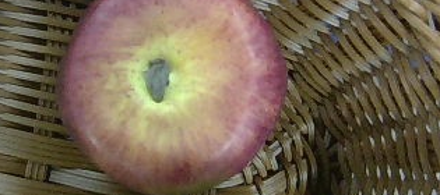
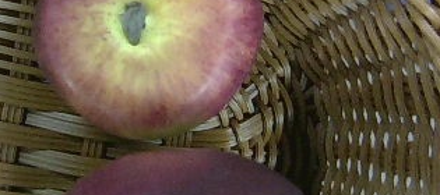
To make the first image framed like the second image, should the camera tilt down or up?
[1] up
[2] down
2

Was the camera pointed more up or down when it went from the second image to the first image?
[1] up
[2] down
1

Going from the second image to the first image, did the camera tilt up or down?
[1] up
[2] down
1

